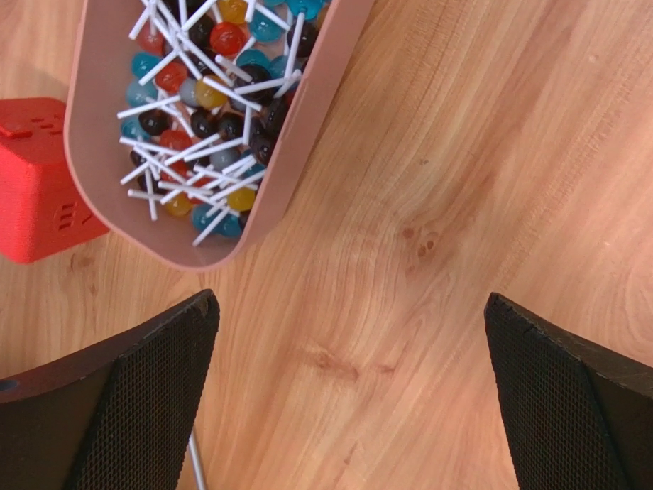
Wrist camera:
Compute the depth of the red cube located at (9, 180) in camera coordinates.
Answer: 8.6 in
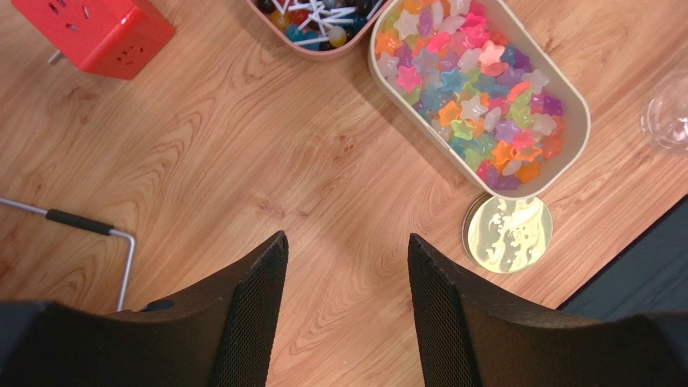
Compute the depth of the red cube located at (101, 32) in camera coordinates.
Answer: 9.0 in
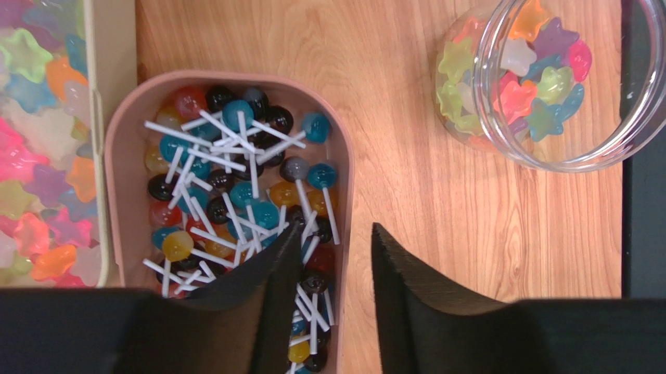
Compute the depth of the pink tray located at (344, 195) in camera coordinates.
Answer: 6.5 in
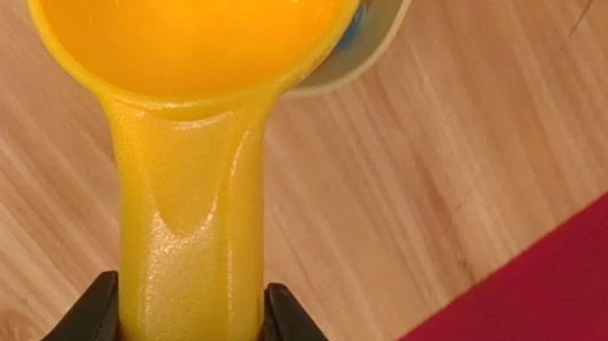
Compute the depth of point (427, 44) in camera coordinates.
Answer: 12.5 in
